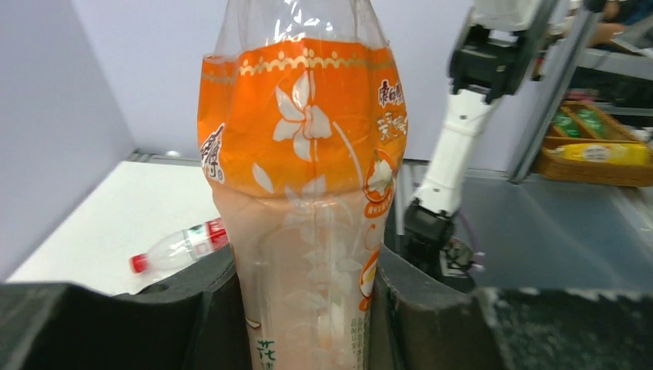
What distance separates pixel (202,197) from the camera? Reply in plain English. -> The camera is 78.9 cm from pixel (202,197).
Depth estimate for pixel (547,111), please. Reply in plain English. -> 71.4 cm from the camera.
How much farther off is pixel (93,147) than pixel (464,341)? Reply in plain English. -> Roughly 76.4 cm.
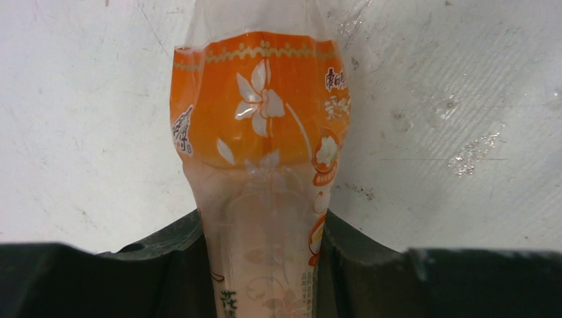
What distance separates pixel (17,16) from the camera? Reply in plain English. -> The camera is 17.0 cm from pixel (17,16).
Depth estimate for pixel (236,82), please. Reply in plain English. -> 7.6 cm from the camera.
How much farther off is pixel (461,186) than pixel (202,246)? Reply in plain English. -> Roughly 4.3 cm.
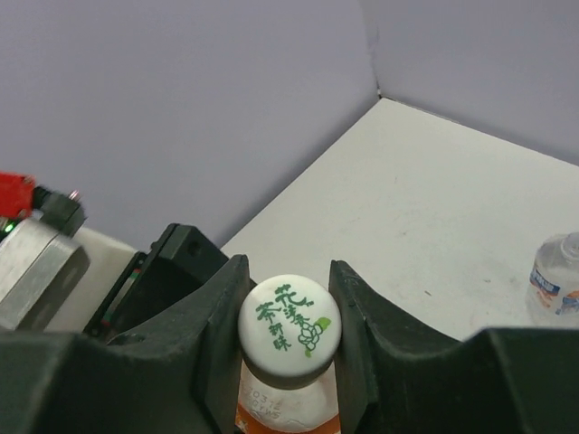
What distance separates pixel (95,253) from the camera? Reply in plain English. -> The camera is 18.8 cm from pixel (95,253).
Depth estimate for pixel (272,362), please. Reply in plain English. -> 10.6 cm from the camera.
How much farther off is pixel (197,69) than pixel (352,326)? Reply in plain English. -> Roughly 54.8 cm.
